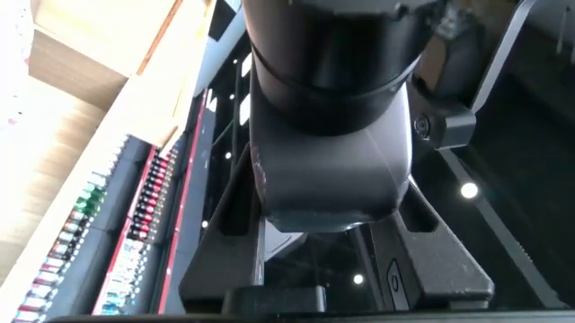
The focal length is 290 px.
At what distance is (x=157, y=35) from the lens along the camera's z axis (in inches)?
31.23

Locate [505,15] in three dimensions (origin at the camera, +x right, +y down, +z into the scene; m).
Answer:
(0.138, -0.092, 0.185)

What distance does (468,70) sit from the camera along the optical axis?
203 mm

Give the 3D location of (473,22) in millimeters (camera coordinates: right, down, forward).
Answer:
(121, -89, 189)

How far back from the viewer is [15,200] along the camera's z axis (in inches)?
21.43

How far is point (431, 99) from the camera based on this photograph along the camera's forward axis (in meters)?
0.213

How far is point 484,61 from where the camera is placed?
199mm

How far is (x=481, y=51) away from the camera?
0.646 feet

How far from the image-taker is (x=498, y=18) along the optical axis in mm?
187

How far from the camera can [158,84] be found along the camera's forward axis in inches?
34.37

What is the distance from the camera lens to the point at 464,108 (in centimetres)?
20.3
